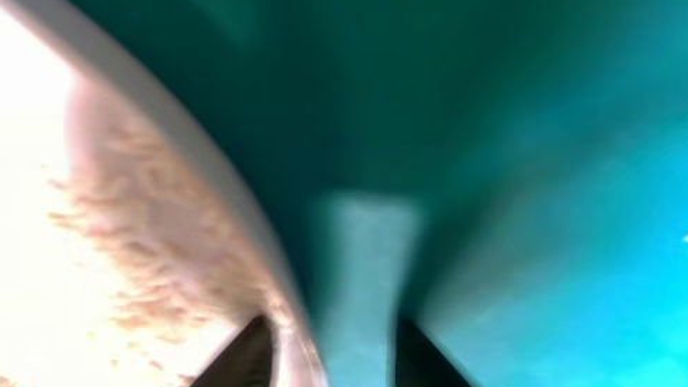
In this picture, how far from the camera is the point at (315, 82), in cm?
6.5 cm

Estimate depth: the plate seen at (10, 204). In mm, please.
77 mm

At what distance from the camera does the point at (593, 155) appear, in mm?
69 mm

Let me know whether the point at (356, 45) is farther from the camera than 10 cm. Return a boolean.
false

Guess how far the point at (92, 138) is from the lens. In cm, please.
6.8 cm

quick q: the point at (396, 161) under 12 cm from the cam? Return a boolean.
true

